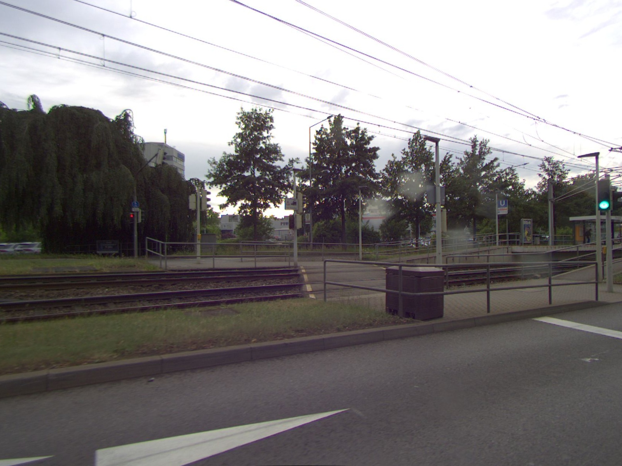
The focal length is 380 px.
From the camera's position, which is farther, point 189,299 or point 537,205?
point 537,205

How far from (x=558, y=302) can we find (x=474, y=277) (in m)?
6.42

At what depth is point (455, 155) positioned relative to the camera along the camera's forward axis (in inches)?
2045

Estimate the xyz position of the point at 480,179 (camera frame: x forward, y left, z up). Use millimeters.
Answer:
(48833, -21434, 6437)

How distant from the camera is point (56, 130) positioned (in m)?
24.0

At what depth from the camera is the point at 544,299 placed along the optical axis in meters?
8.63

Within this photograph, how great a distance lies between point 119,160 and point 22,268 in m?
17.2

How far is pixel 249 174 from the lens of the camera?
2774cm

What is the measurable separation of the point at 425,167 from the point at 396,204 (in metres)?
5.33

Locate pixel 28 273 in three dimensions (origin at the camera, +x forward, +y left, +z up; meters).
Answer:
(10.76, 8.01, -1.12)

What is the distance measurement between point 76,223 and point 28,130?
772 cm

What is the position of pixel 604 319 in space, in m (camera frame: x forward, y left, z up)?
(7.02, -5.33, -1.51)

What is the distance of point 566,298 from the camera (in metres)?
8.32

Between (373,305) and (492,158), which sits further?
(492,158)

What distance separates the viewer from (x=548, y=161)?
63.8m

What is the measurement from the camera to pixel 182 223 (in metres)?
28.6

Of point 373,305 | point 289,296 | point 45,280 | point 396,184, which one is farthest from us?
point 396,184

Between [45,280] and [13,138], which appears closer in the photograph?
[45,280]

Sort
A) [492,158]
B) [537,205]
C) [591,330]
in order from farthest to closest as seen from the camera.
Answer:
1. [537,205]
2. [492,158]
3. [591,330]

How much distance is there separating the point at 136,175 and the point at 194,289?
19.8 m

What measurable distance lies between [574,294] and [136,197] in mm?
25707

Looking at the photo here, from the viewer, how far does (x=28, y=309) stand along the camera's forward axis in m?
7.40

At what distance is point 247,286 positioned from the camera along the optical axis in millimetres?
10437
